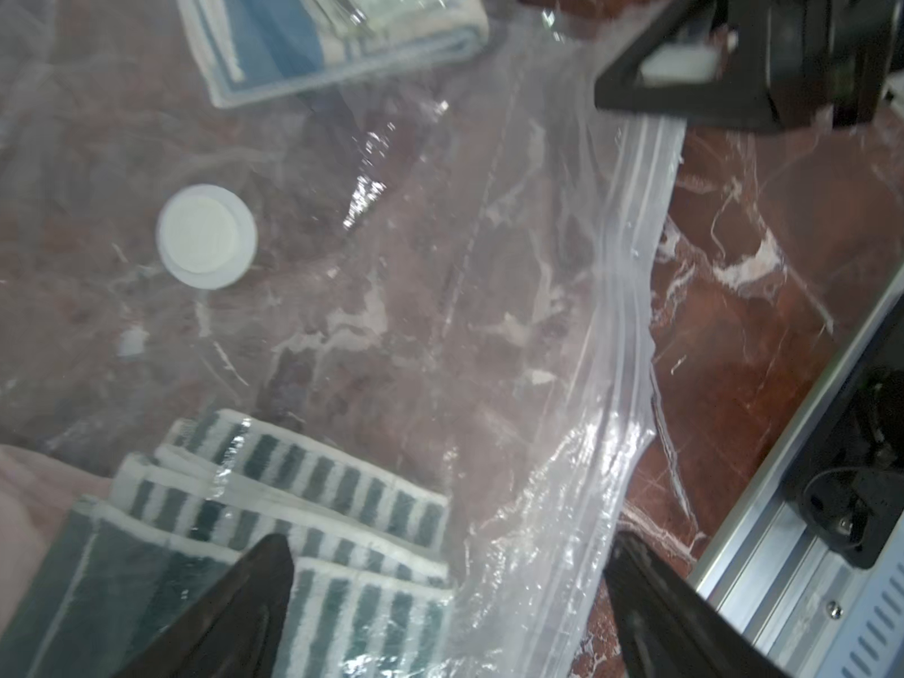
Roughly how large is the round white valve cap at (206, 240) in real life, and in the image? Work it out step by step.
True span ~ 6.5 cm
Edges: (206, 184), (206, 290)
Span in the image = 290 - 184 = 106 px
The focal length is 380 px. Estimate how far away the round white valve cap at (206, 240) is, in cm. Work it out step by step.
Depth = focal length * true span / span in the image = 380 * 6.5 / 106 = 23.3 cm
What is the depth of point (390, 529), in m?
0.213
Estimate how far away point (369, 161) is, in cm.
26.0
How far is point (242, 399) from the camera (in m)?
0.224
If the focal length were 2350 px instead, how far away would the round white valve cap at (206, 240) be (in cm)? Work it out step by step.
Depth = focal length * true span / span in the image = 2350 * 6.5 / 106 = 144.1 cm
